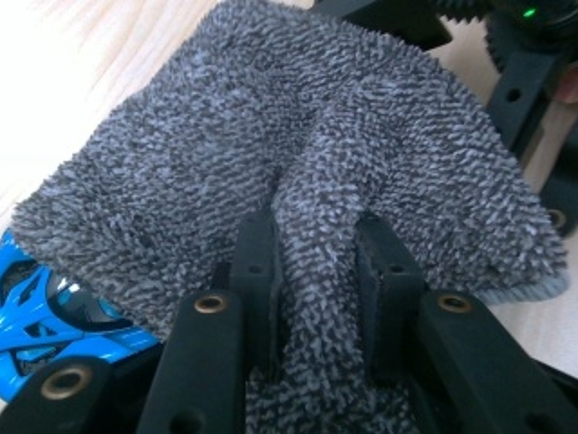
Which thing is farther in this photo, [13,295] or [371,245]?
[13,295]

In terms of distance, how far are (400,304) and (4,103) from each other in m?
0.21

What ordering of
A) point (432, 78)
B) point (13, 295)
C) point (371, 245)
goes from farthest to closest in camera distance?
point (13, 295), point (432, 78), point (371, 245)

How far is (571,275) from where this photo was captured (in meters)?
0.15

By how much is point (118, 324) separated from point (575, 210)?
0.439 feet

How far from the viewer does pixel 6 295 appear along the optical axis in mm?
125

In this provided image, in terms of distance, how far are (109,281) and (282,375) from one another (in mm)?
45

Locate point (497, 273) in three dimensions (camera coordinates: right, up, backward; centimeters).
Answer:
(4.6, -1.3, -8.8)

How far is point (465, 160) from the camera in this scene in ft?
0.31

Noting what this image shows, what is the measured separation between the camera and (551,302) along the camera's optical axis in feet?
0.47

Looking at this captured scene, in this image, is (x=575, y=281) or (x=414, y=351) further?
(x=575, y=281)

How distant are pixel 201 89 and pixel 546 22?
9.4 cm

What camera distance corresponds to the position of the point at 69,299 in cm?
12.1

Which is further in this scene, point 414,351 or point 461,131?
point 461,131

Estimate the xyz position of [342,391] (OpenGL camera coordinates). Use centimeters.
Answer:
(1.0, -3.2, -7.3)

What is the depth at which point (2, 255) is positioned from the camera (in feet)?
0.43

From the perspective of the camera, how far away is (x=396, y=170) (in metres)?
0.10

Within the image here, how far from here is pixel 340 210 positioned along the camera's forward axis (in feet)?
0.29

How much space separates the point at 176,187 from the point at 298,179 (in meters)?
0.03

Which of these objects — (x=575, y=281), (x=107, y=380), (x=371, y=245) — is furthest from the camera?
(x=575, y=281)

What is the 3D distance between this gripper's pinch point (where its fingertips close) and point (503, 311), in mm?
81

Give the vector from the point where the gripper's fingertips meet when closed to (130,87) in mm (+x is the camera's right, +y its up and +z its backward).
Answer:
(-82, 71, -74)

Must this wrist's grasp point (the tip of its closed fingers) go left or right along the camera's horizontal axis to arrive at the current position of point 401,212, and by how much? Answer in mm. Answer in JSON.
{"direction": "right", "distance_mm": 22}

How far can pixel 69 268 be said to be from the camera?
8.6 centimetres

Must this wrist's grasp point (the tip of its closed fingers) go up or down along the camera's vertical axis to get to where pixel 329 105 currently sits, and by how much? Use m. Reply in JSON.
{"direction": "up", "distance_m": 0.036}

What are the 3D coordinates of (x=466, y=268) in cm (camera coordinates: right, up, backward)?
(4.0, -1.2, -9.0)

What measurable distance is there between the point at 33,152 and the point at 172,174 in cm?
11.8
